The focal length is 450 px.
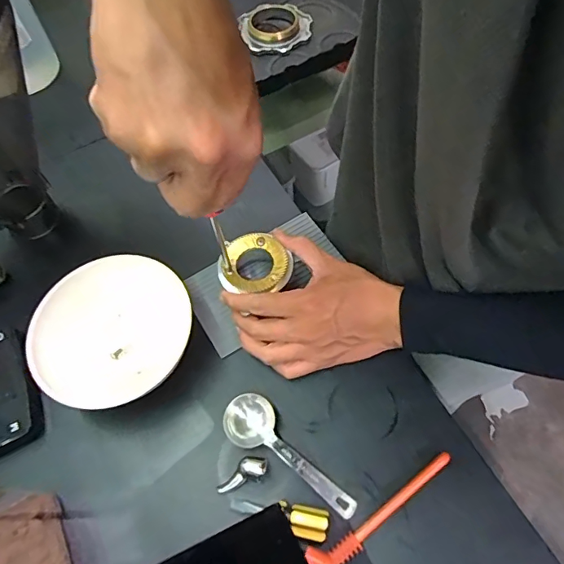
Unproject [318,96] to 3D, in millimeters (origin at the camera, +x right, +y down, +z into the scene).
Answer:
(71, -361, 868)

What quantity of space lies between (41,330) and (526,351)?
0.42 meters

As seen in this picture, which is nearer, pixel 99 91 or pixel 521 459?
pixel 99 91

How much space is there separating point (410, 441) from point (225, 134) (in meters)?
0.32

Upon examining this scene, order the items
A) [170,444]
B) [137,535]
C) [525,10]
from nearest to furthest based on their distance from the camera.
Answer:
[525,10], [137,535], [170,444]

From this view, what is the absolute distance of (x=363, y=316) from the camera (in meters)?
0.41

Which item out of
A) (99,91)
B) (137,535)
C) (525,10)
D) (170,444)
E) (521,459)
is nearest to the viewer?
(525,10)

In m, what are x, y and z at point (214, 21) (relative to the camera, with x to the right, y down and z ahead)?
(-0.031, -0.120, 0.204)

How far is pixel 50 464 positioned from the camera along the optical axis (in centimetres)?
41.5

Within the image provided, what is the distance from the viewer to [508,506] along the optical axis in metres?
0.38

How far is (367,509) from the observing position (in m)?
0.38

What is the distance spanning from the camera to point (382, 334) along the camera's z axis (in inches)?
16.24

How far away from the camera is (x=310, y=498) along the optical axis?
38.7 cm

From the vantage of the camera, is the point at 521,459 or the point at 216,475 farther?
the point at 521,459

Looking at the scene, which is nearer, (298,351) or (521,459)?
(298,351)

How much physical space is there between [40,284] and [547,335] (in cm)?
51.1

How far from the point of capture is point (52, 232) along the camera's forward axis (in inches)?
21.16

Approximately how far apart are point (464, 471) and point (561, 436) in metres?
1.07

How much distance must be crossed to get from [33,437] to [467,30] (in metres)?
0.45

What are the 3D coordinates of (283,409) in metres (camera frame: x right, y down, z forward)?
(0.002, 0.118, 0.427)

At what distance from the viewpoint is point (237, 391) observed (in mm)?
435

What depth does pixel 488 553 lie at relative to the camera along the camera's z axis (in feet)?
1.20

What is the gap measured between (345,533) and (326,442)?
7.1 centimetres
